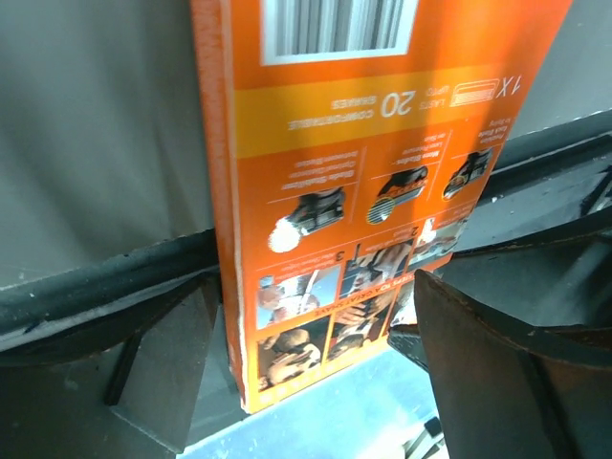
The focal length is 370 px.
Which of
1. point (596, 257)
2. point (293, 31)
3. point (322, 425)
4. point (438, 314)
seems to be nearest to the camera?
point (293, 31)

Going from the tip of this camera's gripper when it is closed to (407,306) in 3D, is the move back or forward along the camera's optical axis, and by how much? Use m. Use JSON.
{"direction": "forward", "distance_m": 0.026}

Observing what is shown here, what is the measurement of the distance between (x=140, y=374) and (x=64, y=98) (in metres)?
0.063

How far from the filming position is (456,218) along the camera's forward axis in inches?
5.81

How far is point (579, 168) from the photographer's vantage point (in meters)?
0.250

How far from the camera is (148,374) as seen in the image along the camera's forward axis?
8.9 cm

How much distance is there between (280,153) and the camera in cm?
8.5

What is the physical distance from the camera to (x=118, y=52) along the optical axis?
0.078 metres

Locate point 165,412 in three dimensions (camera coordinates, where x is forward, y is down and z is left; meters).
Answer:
(0.099, 0.049, 0.039)

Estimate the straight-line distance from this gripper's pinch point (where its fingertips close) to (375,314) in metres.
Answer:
0.034

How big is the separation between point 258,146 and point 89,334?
57 millimetres

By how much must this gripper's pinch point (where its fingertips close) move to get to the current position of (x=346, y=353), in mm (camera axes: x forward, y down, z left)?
(22, 37, -15)

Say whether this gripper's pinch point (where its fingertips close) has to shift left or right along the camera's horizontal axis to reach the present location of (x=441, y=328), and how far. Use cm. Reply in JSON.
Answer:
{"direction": "right", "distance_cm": 3.9}

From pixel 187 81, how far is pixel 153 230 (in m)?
0.047

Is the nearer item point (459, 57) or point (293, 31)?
point (293, 31)

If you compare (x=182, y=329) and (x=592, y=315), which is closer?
(x=182, y=329)

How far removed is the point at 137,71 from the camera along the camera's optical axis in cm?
8.2

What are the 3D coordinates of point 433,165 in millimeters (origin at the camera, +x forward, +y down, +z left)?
(118, -20, -39)

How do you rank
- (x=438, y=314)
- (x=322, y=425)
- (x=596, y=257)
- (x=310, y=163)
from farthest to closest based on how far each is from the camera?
1. (x=322, y=425)
2. (x=596, y=257)
3. (x=438, y=314)
4. (x=310, y=163)

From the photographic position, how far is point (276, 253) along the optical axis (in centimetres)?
10.6

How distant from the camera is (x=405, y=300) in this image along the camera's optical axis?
170 mm

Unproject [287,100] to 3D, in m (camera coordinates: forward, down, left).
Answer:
(0.077, -0.027, 0.005)

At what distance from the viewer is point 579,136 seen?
10.14 inches

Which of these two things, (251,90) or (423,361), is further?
(423,361)

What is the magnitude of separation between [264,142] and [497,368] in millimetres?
70

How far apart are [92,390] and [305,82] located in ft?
0.235

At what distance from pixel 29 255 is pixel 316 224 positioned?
0.254 feet
